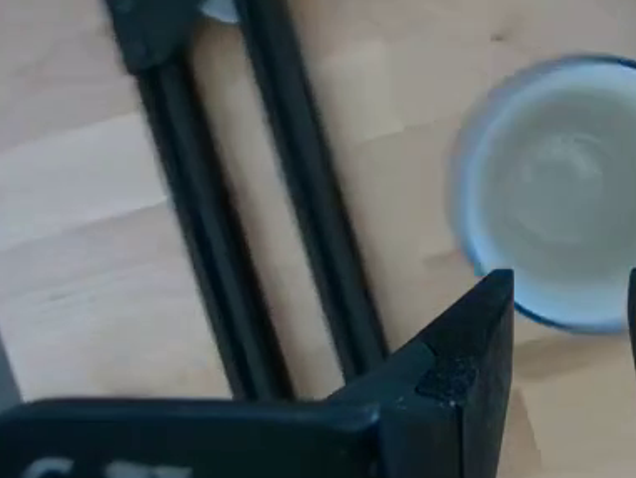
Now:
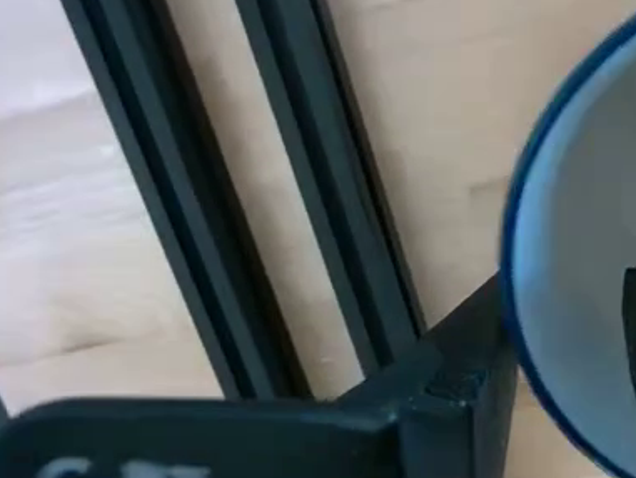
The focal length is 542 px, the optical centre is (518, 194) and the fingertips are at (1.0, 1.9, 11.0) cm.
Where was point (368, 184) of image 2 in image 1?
[354, 260]
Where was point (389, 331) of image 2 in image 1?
[369, 365]
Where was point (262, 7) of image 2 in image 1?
[287, 136]
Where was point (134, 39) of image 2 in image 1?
[196, 168]
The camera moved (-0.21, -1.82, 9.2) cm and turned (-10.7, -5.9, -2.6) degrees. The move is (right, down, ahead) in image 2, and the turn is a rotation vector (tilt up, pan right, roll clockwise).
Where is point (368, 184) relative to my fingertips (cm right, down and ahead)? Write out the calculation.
Same point in image 1: (354, 260)
Lens distortion: small
With the camera's turn undone = (354, 260) rotated by (10.7, 5.9, 2.6) degrees = (413, 152)
Disparity in x = 413 - 368 = 45 px
Pixels from centre = 413 - 518 = -105 px
Depth = (focal length * move right - pixels from centre * move ahead) / disparity = (542 * (-0.21) - (-105) * 9.2) / 45 = (-113.82 - (-966)) / 45 = 852.18 / 45 = 18.9 cm
Right of the camera = (x - centre x) * depth / focal length = (368 - 518) * 18.9 / 542 = -5.2 cm
Down from the camera = (y - centre y) * depth / focal length = (184 - 194) * 18.9 / 542 = -0.3 cm
Offset = (right, down, depth) - fingertips = (-5.2, -0.3, 18.9) - (1.0, 1.9, 11.0) = (-6.2, -2.2, 7.9) cm
Would the fingertips close on that exact spot? no
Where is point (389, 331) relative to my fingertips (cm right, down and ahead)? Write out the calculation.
Same point in image 1: (369, 365)
Lens distortion: small
With the camera's turn undone = (369, 365) rotated by (10.7, 5.9, 2.6) degrees = (427, 251)
Disparity in y = 251 - 331 = -80 px
Pixels from centre = 251 - 194 = 57 px
Depth = (focal length * move down - pixels from centre * move ahead) / disparity = (542 * (-1.82) - 57 * 9.2) / (-80) = (-986.44 - 524.4) / (-80) = -1510.84 / (-80) = 18.9 cm
Right of the camera = (x - centre x) * depth / focal length = (389 - 518) * 18.9 / 542 = -4.5 cm
Down from the camera = (y - centre y) * depth / focal length = (331 - 194) * 18.9 / 542 = 4.8 cm
Offset = (right, down, depth) - fingertips = (-4.5, 4.8, 18.9) - (1.0, 1.9, 11.0) = (-5.5, 2.9, 7.9) cm
Would the fingertips close on that exact spot? no
